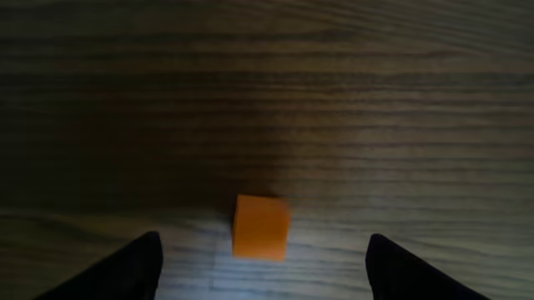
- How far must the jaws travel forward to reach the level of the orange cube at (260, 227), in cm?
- 3.2 cm more.
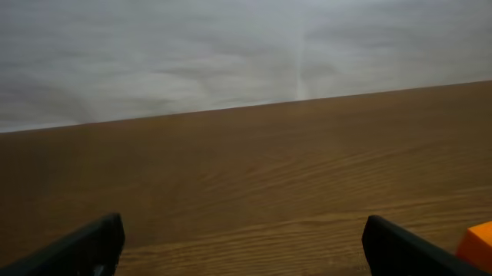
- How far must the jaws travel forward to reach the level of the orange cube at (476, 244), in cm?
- 8.9 cm more.
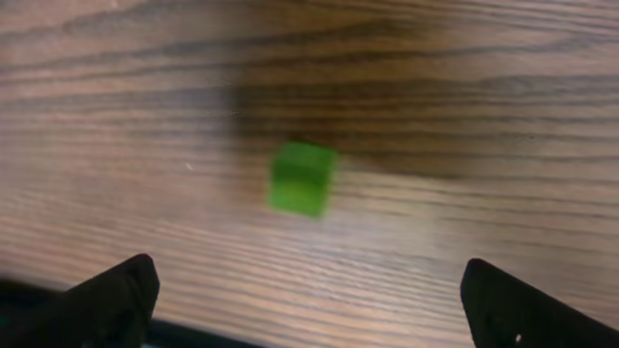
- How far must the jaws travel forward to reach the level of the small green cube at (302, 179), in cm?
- 4.9 cm more.
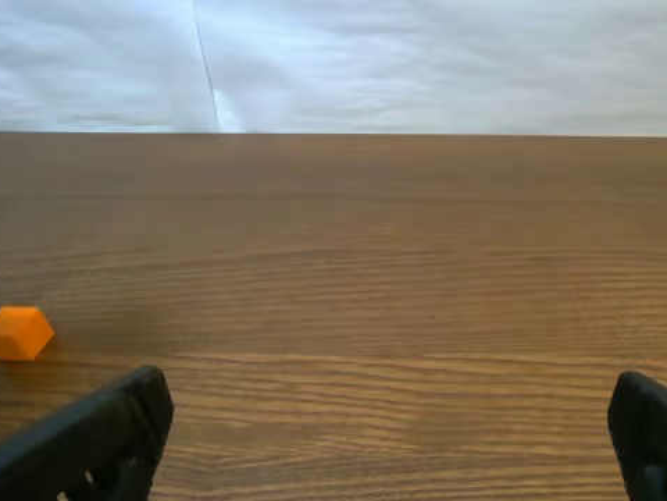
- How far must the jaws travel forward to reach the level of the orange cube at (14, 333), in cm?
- 15.9 cm more.
